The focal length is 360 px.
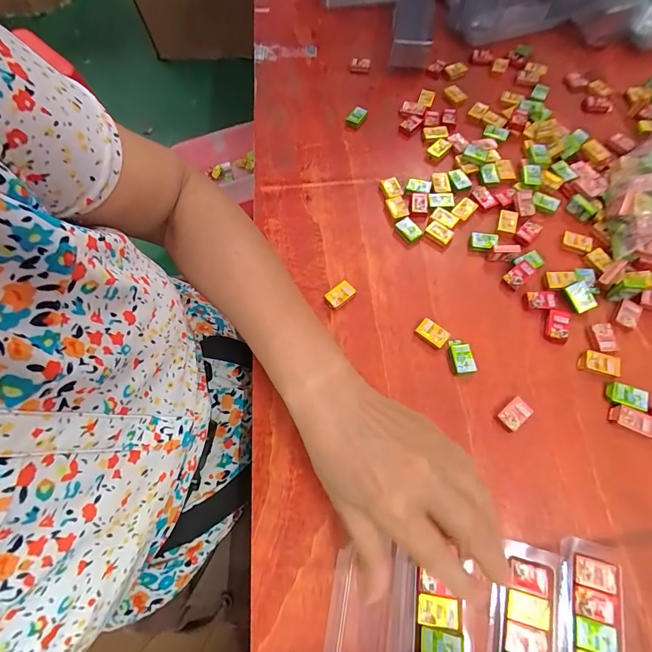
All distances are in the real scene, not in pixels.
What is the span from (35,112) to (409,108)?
358 millimetres

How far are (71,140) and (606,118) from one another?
1.723ft

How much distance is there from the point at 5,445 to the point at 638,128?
23.65 inches

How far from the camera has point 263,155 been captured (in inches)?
15.31

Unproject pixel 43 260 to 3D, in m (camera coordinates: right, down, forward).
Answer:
(-0.128, -0.030, 0.162)

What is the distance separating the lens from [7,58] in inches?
6.42

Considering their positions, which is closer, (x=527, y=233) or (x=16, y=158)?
(x=16, y=158)

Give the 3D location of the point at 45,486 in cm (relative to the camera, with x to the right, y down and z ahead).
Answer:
(-13.6, 7.8, 17.3)

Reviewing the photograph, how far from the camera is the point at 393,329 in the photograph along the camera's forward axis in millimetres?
315

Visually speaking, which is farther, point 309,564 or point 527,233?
point 527,233

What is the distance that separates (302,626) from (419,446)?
0.151 metres

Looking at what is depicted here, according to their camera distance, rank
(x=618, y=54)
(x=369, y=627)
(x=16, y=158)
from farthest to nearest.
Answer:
(x=618, y=54) → (x=369, y=627) → (x=16, y=158)

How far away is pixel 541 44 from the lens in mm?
458

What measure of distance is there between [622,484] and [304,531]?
9.26 inches

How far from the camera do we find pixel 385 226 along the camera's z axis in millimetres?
357

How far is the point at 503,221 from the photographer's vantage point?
0.344 m

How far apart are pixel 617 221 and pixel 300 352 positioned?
1.027 feet

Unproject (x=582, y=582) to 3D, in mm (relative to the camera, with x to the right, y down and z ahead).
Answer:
(168, 168, 233)

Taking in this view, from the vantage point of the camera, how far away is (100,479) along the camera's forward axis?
0.198 metres

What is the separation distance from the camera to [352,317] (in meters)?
0.322

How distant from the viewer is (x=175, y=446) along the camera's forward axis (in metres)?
0.234

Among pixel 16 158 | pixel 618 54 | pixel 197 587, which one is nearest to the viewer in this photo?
pixel 16 158

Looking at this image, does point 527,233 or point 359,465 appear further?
point 527,233
